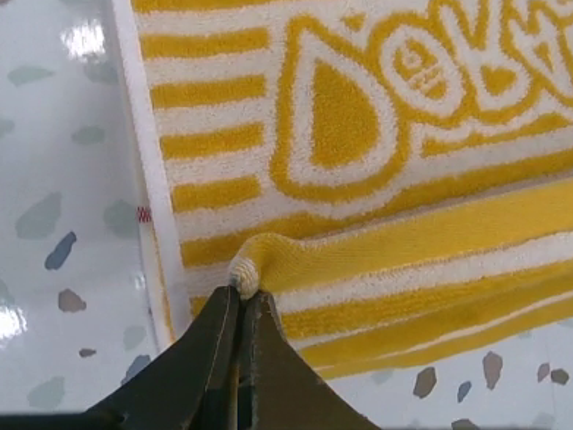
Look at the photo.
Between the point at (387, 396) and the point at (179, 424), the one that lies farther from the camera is the point at (387, 396).
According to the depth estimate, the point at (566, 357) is 308mm from the camera.
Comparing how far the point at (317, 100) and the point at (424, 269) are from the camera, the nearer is the point at (424, 269).
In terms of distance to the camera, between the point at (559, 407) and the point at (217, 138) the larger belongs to the point at (559, 407).
